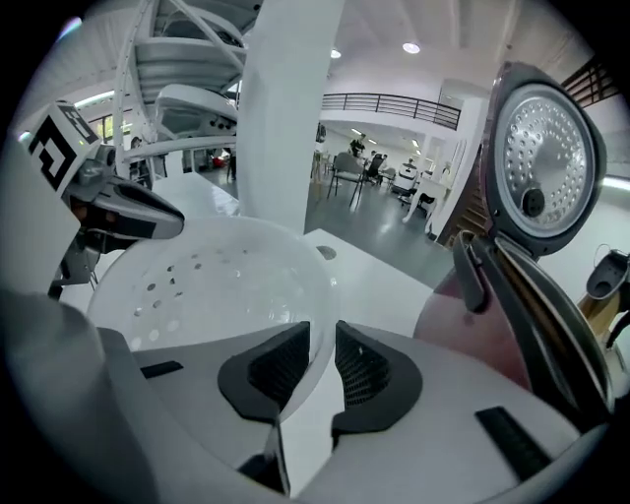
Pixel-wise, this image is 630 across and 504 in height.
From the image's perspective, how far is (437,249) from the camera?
170.9 centimetres

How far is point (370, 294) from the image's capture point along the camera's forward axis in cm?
29.0

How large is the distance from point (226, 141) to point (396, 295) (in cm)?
81.6

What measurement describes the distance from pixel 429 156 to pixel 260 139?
17.964ft

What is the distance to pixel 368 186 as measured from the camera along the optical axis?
12.910ft

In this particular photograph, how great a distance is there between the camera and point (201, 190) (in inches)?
40.58

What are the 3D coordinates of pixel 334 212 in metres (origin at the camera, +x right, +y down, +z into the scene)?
(0.172, -0.577, 2.150)

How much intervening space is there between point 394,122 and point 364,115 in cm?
111.9

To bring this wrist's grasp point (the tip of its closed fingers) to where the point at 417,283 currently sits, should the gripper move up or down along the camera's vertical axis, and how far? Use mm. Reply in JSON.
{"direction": "down", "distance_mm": 30}

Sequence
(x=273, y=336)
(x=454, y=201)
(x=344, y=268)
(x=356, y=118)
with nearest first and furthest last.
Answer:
(x=273, y=336)
(x=344, y=268)
(x=454, y=201)
(x=356, y=118)

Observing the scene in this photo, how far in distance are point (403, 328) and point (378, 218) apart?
2.218 metres

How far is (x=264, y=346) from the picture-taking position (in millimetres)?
69

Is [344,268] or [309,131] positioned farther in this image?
[309,131]

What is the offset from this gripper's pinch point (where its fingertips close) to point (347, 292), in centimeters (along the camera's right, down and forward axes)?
(5.7, 3.0, 17.9)

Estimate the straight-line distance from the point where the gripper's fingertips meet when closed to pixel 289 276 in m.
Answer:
0.065

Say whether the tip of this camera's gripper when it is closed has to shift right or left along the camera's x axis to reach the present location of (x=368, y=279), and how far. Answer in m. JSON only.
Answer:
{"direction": "right", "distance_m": 0.112}

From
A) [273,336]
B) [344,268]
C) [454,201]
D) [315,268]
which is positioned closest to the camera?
[273,336]

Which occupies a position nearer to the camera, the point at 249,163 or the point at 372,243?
the point at 249,163

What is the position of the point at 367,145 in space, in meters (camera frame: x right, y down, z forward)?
(1.636, -3.854, 4.607)

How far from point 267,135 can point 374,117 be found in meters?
5.978

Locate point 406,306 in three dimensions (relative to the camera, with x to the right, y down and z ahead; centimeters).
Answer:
(17.3, 11.5, 27.4)

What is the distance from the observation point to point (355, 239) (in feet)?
5.410

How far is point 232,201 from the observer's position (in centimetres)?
91.2

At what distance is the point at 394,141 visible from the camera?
13.362 ft

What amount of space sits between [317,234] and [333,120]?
677.8 cm

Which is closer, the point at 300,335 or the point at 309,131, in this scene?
the point at 300,335

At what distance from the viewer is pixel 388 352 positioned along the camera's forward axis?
61 mm
